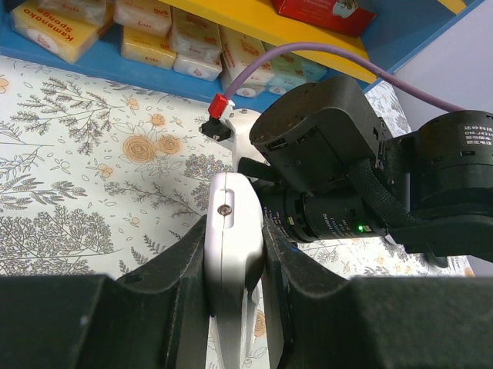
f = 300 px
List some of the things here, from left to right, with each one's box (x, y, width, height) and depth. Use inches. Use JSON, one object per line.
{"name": "yellow tissue pack", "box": [12, 0, 101, 63], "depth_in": 13.4}
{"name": "yellow tissue pack", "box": [121, 27, 55, 42], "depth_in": 15.4}

